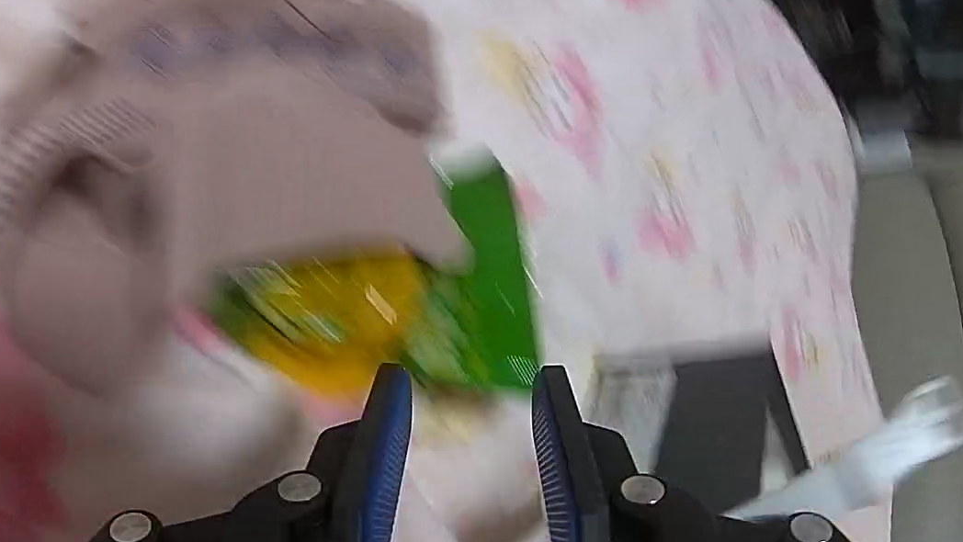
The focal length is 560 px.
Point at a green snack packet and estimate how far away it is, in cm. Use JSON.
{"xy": [473, 337], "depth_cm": 21.5}
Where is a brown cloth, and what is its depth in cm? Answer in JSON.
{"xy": [229, 113], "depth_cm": 13.3}
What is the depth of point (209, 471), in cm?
12.5
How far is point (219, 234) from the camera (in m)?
0.126
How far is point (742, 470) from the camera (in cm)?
23.0
